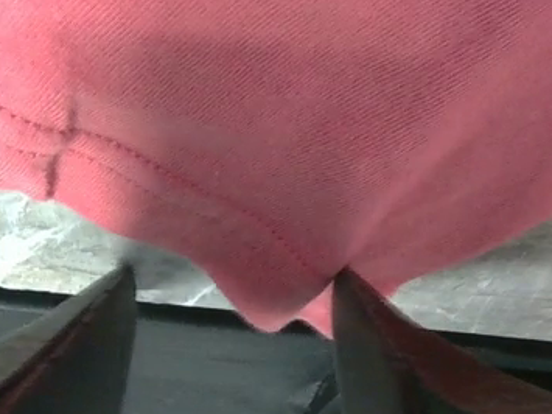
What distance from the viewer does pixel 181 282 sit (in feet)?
0.49

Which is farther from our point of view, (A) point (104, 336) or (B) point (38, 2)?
(A) point (104, 336)

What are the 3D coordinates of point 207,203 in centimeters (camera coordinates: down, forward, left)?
(-0.1, 12.3, 1.4)

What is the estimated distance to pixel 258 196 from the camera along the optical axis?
0.12 m

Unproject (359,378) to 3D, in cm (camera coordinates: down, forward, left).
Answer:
(3.2, 11.3, -1.5)

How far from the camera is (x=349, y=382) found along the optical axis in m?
0.13

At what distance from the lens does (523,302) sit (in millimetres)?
167

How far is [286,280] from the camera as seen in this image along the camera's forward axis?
14.0 centimetres

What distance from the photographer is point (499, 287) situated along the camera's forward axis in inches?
6.30

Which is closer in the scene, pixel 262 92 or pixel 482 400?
pixel 482 400

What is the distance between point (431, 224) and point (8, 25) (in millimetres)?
91

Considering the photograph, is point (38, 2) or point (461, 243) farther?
point (461, 243)

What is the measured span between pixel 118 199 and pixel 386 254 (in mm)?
61

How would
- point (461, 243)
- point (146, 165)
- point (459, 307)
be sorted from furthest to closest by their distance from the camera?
1. point (459, 307)
2. point (461, 243)
3. point (146, 165)

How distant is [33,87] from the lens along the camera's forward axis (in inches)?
3.95

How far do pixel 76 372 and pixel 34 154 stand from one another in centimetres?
4.1

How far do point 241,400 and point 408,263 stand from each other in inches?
3.65

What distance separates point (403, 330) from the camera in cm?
10.2

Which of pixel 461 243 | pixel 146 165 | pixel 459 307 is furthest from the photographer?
pixel 459 307

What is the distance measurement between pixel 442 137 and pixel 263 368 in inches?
4.18

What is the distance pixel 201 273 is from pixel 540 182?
7.8cm

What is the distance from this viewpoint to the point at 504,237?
13.8 centimetres

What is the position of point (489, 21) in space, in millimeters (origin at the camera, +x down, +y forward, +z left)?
(-28, 92, -32)
